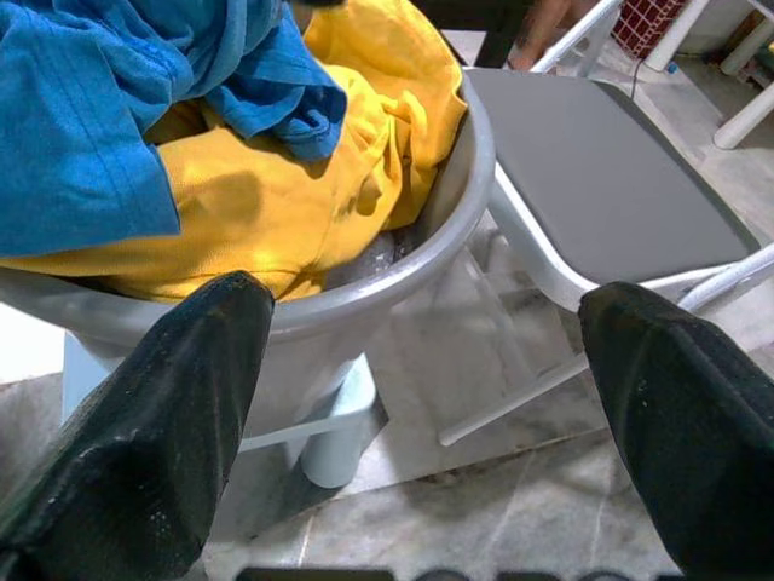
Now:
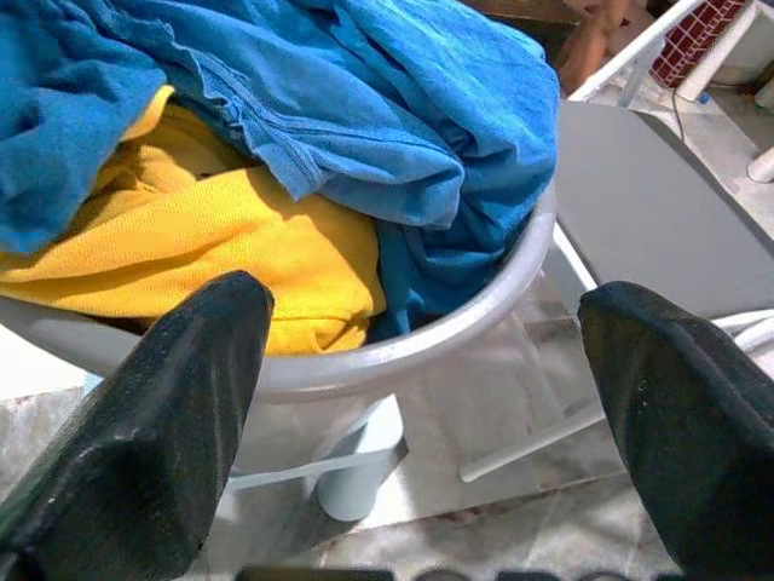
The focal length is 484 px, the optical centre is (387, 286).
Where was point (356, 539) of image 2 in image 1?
[340, 504]
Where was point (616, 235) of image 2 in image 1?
[573, 200]
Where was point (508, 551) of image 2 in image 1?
[486, 508]
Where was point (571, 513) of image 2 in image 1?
[545, 470]
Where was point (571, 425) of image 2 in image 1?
[542, 386]
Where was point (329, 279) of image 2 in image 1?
[280, 235]
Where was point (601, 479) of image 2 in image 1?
[574, 438]
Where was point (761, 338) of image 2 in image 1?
[712, 292]
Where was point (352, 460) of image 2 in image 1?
[330, 424]
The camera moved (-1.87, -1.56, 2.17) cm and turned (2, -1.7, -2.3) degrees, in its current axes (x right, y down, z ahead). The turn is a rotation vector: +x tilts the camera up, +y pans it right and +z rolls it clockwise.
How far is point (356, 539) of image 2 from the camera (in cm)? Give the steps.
Same point in image 1: (340, 504)
Lens distortion: small
Corrected for the turn = (340, 504) rotated by (-2, 1.7, 2.3) degrees = (345, 522)
Disparity in y = 522 − 539 = -17 px
Pixels from centre = 522 − 286 = 236 px
Depth = (focal length × move down − pixels from centre × move ahead) / disparity = (484 × (-1.56) − 236 × 2.17) / (-17) = (-755.04 − 512.12) / (-17) = -1267.16 / (-17) = 74.5 cm
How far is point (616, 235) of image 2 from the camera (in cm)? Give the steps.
Same point in image 1: (573, 200)
Lens distortion: small
Corrected for the turn = (573, 200) rotated by (-2, 1.7, 2.3) degrees = (592, 224)
Disparity in x = 592 − 616 = -24 px
Pixels from centre = 592 − 387 = 205 px
Depth = (focal length × move right − pixels from centre × move ahead) / disparity = (484 × (-1.87) − 205 × 2.17) / (-24) = (-905.08 − 444.85) / (-24) = -1349.93 / (-24) = 56.2 cm
